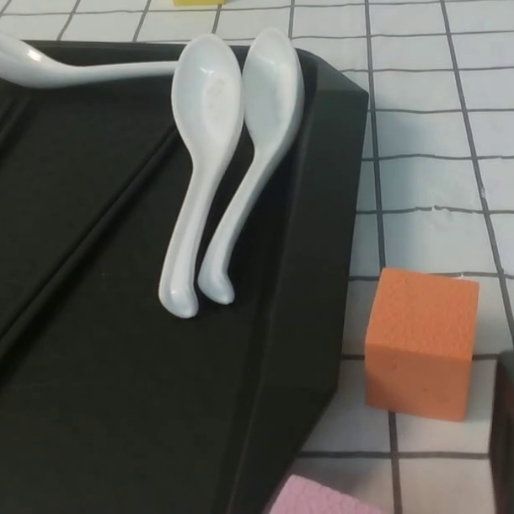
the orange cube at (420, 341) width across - 37 millimetres.
